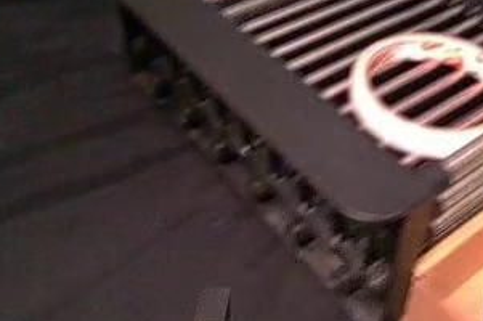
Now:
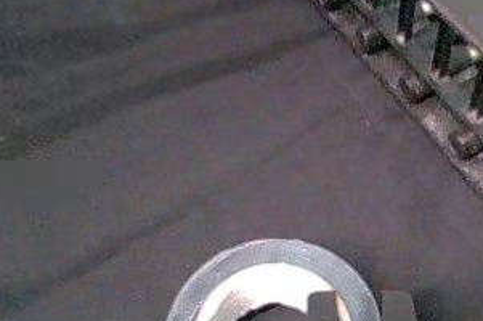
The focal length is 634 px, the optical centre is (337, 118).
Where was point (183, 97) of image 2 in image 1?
[56, 210]
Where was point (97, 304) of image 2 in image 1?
out of view
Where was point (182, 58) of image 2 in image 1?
[55, 177]
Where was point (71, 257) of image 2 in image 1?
out of view
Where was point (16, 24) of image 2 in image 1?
out of view
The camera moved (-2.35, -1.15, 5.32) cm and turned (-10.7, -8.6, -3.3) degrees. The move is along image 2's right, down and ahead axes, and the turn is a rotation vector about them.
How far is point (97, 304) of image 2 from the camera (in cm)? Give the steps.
Match in image 1: out of view, so can't triangulate
Depth ~ 21.4 cm
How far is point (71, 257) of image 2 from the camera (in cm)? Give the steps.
Match in image 1: out of view, so can't triangulate
Depth ~ 22.5 cm
